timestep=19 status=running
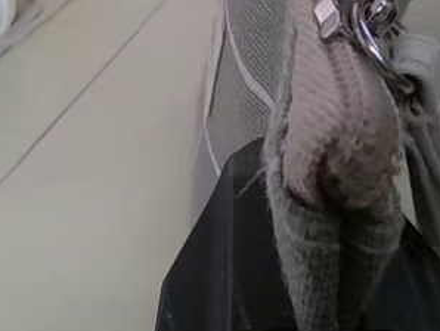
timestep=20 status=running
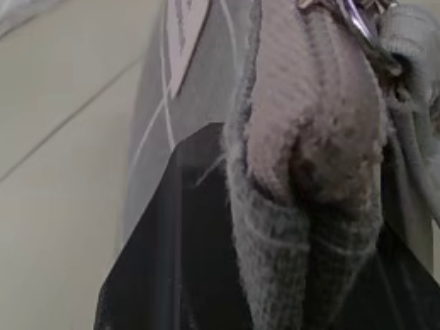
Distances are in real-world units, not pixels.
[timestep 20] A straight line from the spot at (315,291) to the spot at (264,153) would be 14 mm long.
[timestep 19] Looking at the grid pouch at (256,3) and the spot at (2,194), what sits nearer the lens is the grid pouch at (256,3).
